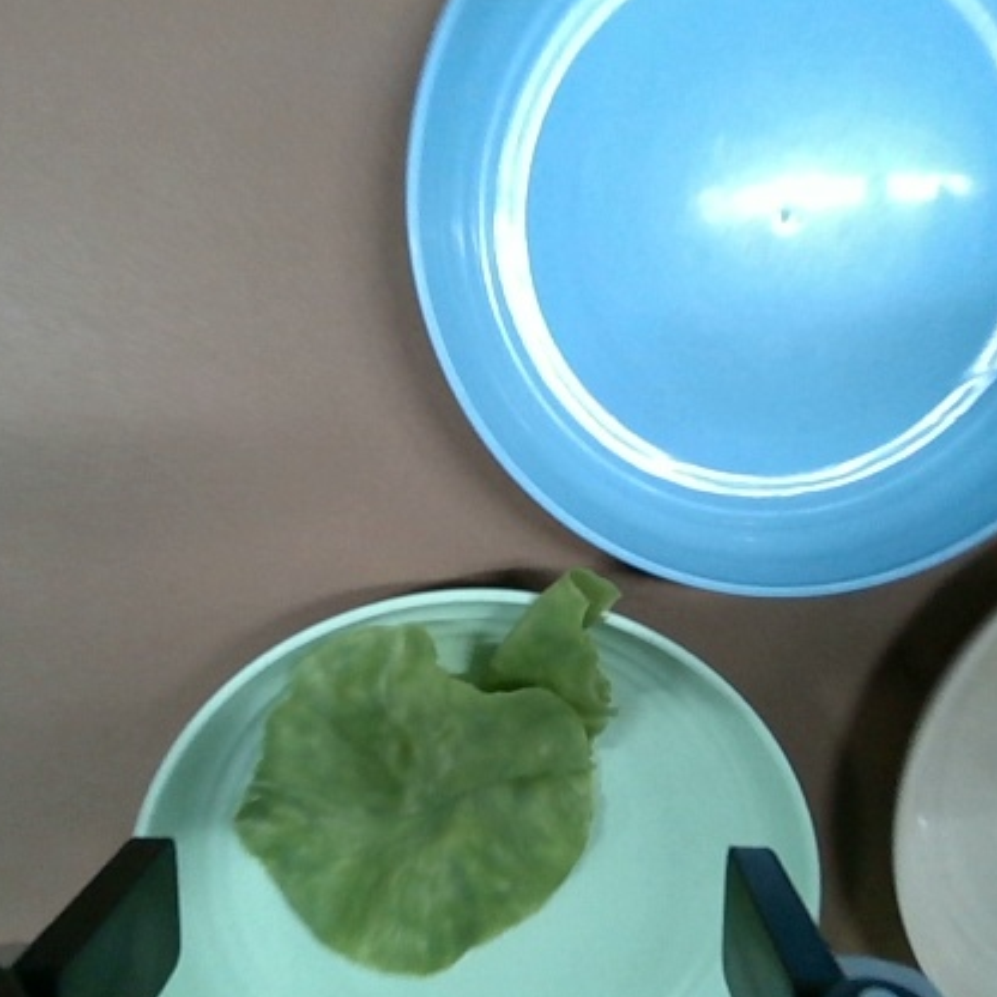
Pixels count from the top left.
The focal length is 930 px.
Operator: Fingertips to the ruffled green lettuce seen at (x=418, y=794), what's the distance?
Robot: Around 4.4 inches.
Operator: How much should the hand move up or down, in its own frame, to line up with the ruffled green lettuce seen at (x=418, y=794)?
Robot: Down: 0.9 inches.
